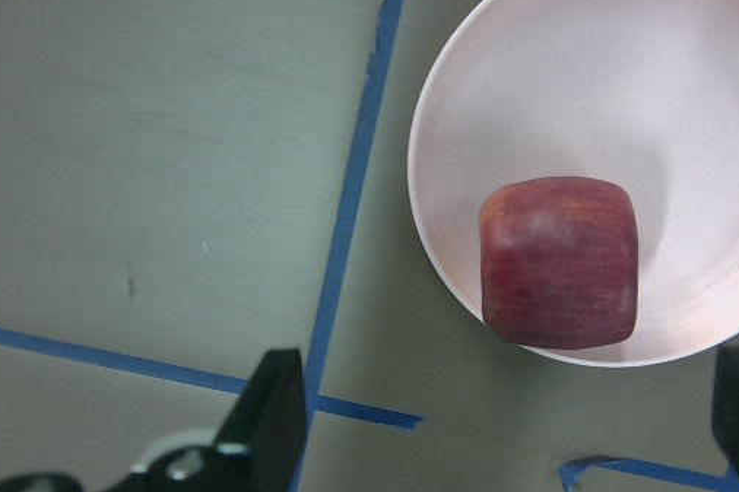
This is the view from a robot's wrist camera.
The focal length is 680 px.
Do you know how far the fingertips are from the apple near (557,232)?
4.5 in.
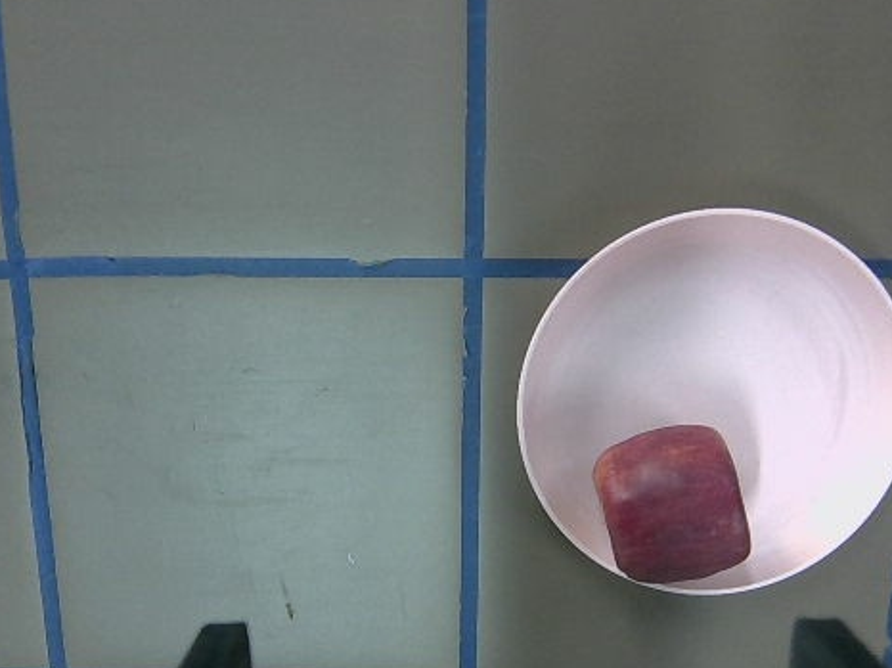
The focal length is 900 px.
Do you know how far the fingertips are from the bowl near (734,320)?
13.4 in.
